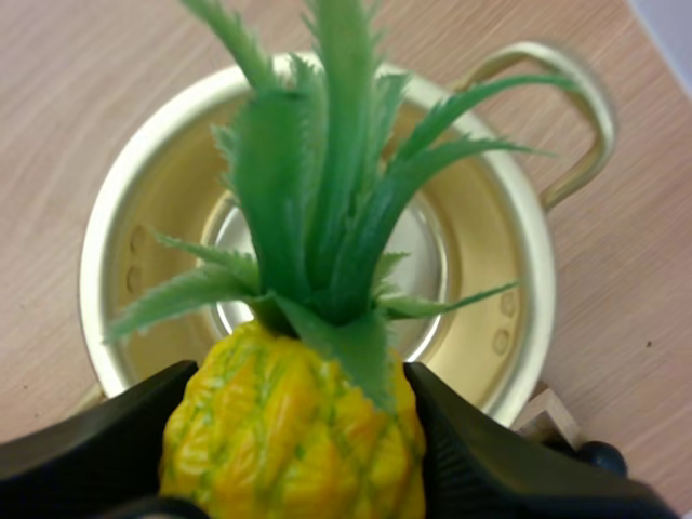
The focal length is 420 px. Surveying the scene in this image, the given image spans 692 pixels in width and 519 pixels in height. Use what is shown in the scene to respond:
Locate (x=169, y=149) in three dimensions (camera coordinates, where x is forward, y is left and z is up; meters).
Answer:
(0.139, 0.060, 0.038)

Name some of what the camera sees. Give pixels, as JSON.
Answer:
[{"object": "pineapple", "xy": [290, 438]}]

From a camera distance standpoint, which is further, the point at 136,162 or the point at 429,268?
the point at 429,268

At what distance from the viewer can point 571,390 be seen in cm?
22.5

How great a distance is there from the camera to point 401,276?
0.212 m

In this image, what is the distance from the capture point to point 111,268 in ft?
0.479

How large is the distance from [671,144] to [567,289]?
0.091 metres

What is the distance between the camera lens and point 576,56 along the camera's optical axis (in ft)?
0.685

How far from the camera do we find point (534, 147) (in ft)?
0.697

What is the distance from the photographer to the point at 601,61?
209mm

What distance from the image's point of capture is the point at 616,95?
0.693ft

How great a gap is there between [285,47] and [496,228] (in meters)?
0.139

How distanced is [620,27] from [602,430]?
211 mm

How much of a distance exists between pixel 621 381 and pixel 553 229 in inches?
3.60

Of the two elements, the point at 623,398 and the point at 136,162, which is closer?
the point at 136,162

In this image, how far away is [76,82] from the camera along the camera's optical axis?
20.5 cm

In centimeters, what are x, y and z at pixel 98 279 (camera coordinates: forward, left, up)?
(14.4, 8.7, -0.5)

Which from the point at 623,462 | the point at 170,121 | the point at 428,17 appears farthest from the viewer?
the point at 428,17
